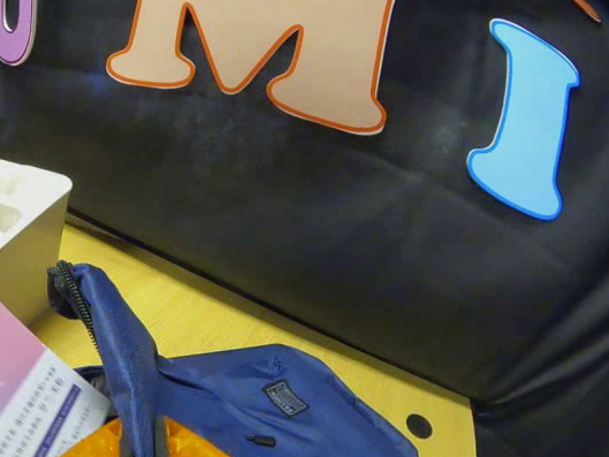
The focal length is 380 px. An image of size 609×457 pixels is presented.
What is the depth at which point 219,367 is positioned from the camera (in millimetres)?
370

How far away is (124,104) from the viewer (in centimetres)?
45.7

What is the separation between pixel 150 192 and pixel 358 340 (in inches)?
17.01

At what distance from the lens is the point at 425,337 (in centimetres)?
56.6

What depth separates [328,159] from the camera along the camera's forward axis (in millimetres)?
469

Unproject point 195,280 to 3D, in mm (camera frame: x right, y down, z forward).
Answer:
(-185, 100, 604)

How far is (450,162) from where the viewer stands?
1.462 ft

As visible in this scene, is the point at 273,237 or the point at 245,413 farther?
the point at 273,237

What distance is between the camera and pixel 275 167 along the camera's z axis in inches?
19.09

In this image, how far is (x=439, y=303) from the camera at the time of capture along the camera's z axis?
53.4cm

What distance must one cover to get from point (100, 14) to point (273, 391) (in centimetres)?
59.0

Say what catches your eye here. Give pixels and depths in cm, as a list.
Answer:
- cloth wall [306, 220]: 51.4 cm

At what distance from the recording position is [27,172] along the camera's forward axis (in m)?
0.365

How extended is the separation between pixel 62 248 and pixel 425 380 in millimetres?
711

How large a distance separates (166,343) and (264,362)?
0.471ft

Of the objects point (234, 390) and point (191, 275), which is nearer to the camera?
point (234, 390)

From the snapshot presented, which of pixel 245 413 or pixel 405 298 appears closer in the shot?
pixel 245 413

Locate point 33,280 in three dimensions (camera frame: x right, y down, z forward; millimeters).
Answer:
(-307, 66, 338)
